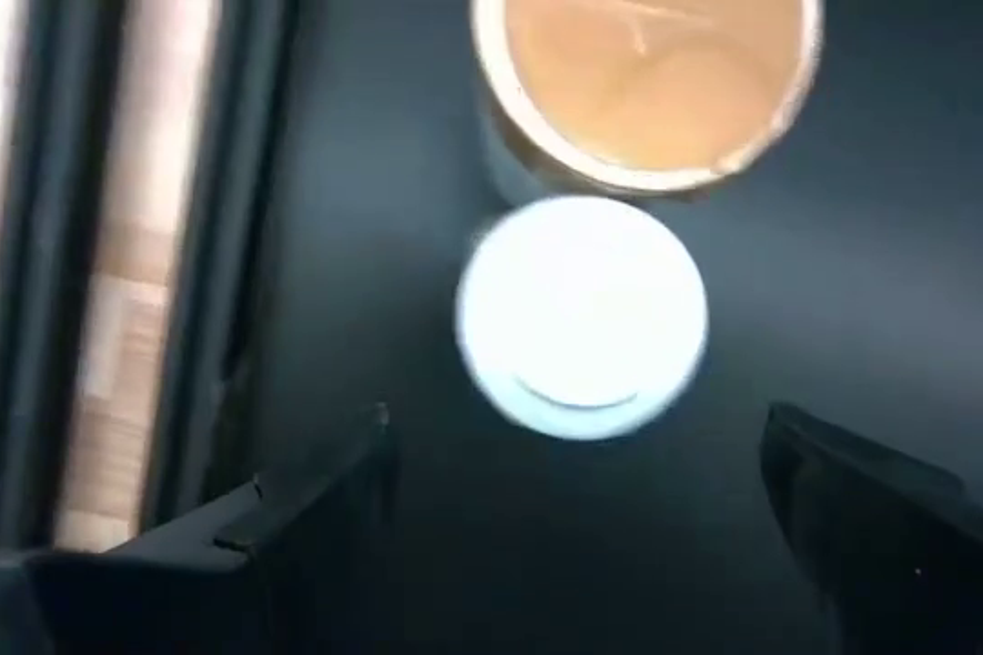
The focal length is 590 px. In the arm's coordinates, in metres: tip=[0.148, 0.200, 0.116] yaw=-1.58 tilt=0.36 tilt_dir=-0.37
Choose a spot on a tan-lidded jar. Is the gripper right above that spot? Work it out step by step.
Tan-lidded jar: at (648, 82)
Going straight down, the gripper lands at: (578, 434)
Gap right in the image ≈ 0.011 m
Gap up in the image ≈ 0.062 m
Image right, in the arm's axes = (cos(yaw), sin(yaw)) = (cos(-1.58), sin(-1.58)) = (-0.009, -1.000)
Image up, in the arm's axes = (-sin(yaw), cos(yaw)) = (1.000, -0.009)
Move = gap right · image right + gap up · image up = 0.011 · (-0.009, -1.000) + 0.062 · (1.000, -0.009) = (0.062, -0.012) m
Target = tip + move = (0.148, 0.200) + (0.062, -0.012) = (0.210, 0.188) m
Length of the move = √(0.062² + (-0.012)²) = 0.063 m
Lined up (within 0.02 m)? 0.063 ≥ 0.02, so no
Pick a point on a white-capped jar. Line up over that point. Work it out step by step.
White-capped jar: at (579, 317)
Going straight down, the gripper lands at: (578, 434)
Gap right in the image ≈ 0.000 m
Gap up in the image ≈ 0.022 m
Image right, in the arm's axes = (cos(yaw), sin(yaw)) = (cos(-1.58), sin(-1.58)) = (-0.009, -1.000)
Image up, in the arm's axes = (-sin(yaw), cos(yaw)) = (1.000, -0.009)
Move = gap right · image right + gap up · image up = 0.000 · (-0.009, -1.000) + 0.022 · (1.000, -0.009) = (0.022, 0.000) m
Target = tip + move = (0.148, 0.200) + (0.022, 0.000) = (0.170, 0.200) m
Length of the move = √(0.022² + 0.000²) = 0.022 m
Lined up already (within 0.02 m)? 0.022 ≥ 0.02, so no
